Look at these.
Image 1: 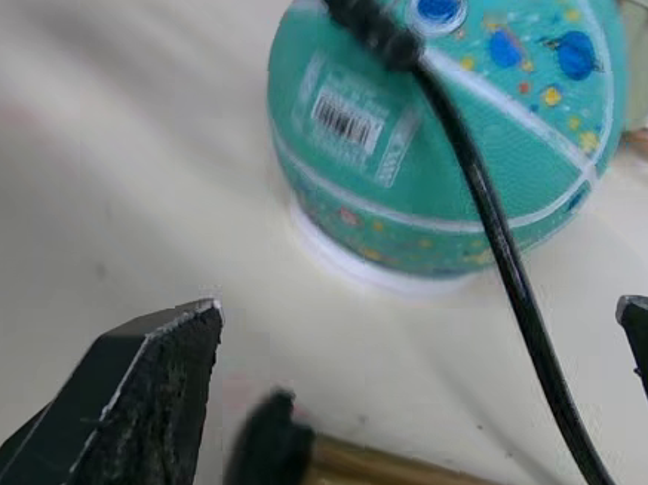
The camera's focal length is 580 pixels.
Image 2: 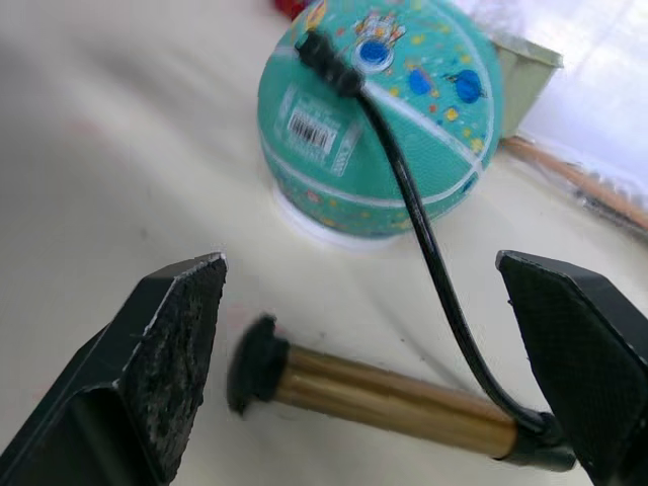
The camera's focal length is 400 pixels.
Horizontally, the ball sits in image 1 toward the right.
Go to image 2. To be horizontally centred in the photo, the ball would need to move left.
